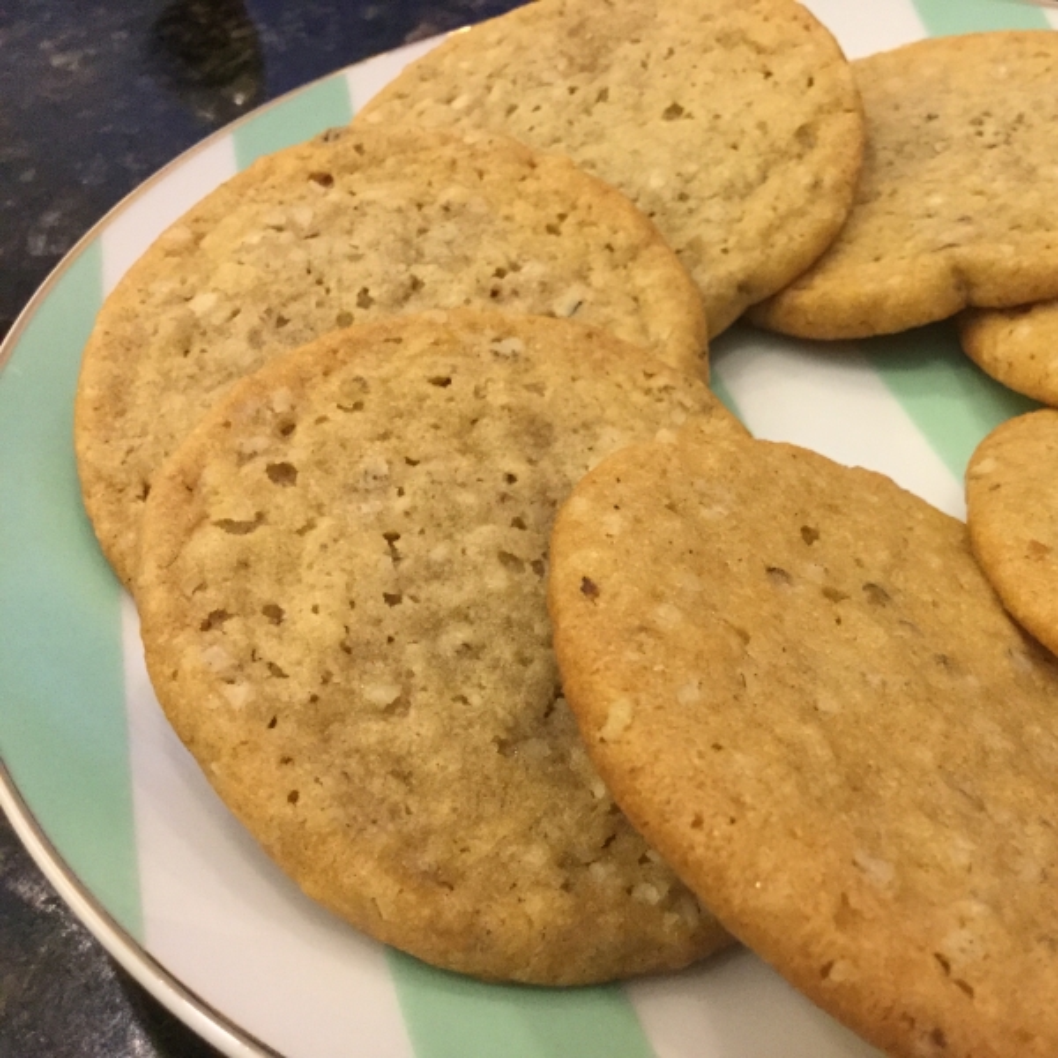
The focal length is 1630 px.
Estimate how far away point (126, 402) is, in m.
0.203
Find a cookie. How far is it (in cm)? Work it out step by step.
Pixel: (411, 635)
Endpoints: (348, 334), (491, 974)
Size in the image = sqrt((491 - 348)^2 + (974 - 334)^2) = 656 px
Physical size: about 7.0 cm
Depth = focal length * physical size / size in the image = 1630 * 7.0 / 656 = 17.4 cm
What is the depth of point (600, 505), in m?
0.169
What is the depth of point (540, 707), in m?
0.172
